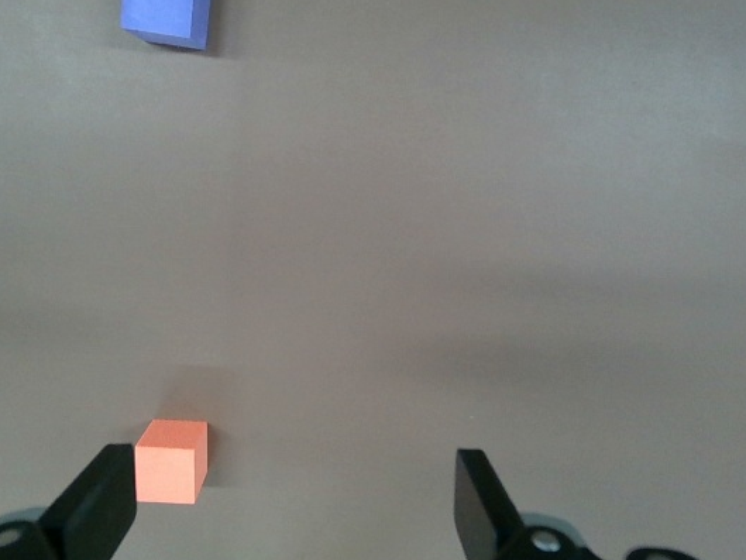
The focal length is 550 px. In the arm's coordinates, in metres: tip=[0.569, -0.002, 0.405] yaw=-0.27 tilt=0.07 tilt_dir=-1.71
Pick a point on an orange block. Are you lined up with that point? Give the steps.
Orange block: at (172, 461)
Where the gripper would land: (318, 246)
Error right in the picture: about -0.150 m
Error up in the picture: about -0.209 m
Picture right, in the arm's axes = (cos(yaw), sin(yaw)) = (cos(-0.27), sin(-0.27)) = (0.964, -0.267)
Picture up, in the arm's axes = (-sin(yaw), cos(yaw)) = (0.267, 0.964)
Move = error right * picture right + error up * picture up = -0.150 * (0.964, -0.267) + (-0.209) * (0.267, 0.964) = (-0.200, -0.161) m
New position = tip + move = (0.569, -0.002) + (-0.200, -0.161) = (0.369, -0.163) m
Distance to move = sqrt((-0.200)^2 + (-0.161)^2) = 0.257 m
Lined up (within 0.02 m)? 0.257 >= 0.02, so no
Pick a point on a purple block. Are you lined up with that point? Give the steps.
Purple block: at (165, 0)
Where the gripper would land: (318, 246)
Error right in the picture: about -0.124 m
Error up in the picture: about 0.222 m
Picture right, in the arm's axes = (cos(yaw), sin(yaw)) = (cos(-0.27), sin(-0.27)) = (0.964, -0.267)
Picture up, in the arm's axes = (-sin(yaw), cos(yaw)) = (0.267, 0.964)
Move = error right * picture right + error up * picture up = -0.124 * (0.964, -0.267) + 0.222 * (0.267, 0.964) = (-0.060, 0.247) m
New position = tip + move = (0.569, -0.002) + (-0.060, 0.247) = (0.509, 0.245) m
Distance to move = sqrt((-0.060)^2 + 0.247^2) = 0.254 m
Lined up (within 0.02 m)? 0.254 >= 0.02, so no
